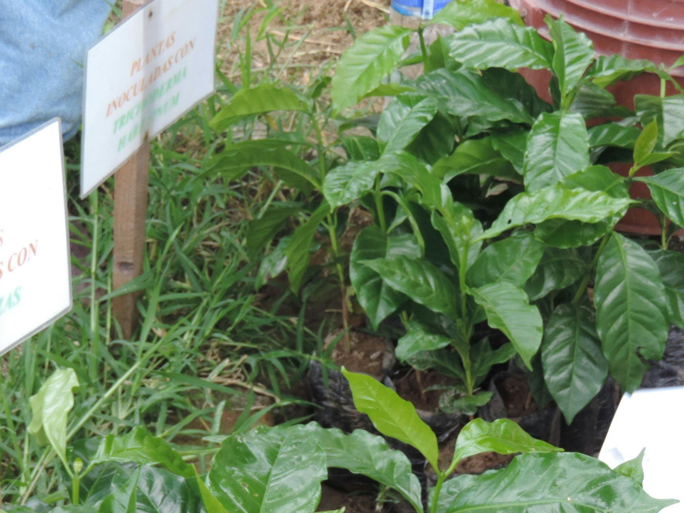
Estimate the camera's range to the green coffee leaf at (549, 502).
roughly 54.4 in
